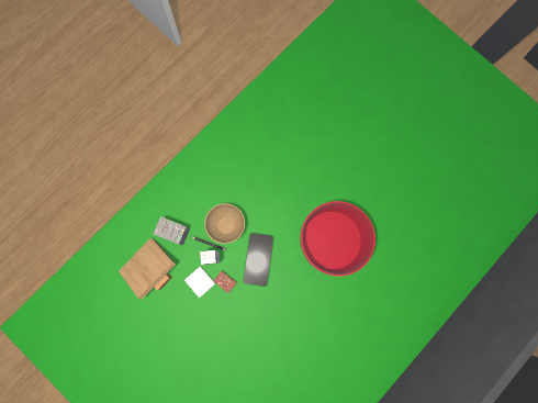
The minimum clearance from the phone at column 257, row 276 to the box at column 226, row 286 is 19 mm.
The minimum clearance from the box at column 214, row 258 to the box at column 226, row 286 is 24 mm.
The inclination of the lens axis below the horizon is 80 deg.
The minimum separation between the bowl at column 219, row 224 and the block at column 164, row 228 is 53 mm.
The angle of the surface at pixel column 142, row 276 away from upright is 60 deg.
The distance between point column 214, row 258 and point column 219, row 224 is 164 mm.
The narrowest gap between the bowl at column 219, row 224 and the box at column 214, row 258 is 25 mm.
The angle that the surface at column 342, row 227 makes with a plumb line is 90 deg.
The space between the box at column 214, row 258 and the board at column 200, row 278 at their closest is 17 mm.
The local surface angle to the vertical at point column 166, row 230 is 90 deg.
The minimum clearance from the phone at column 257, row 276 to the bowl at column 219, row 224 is 34 mm.
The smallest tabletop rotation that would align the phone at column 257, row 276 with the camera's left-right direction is 82 deg.
